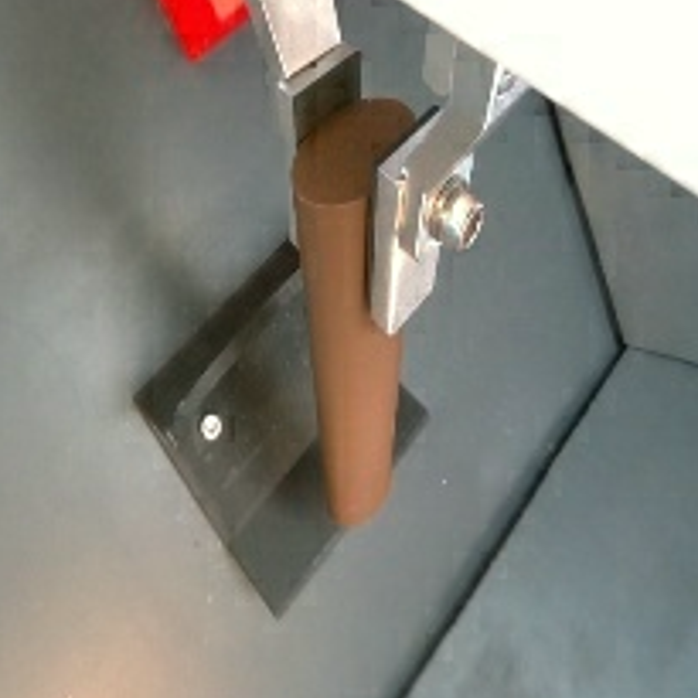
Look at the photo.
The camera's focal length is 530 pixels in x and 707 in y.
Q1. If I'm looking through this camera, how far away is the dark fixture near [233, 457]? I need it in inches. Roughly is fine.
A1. Roughly 11 in from the viewpoint.

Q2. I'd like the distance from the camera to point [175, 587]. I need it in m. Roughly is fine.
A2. I'd estimate 0.27 m.

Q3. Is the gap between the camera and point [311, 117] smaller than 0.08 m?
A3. Nope

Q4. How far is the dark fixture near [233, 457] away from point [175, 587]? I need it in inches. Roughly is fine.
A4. Looks like 2 in.

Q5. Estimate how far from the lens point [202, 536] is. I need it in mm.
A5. Depth: 279 mm.

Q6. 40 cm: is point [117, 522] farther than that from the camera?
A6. Nope

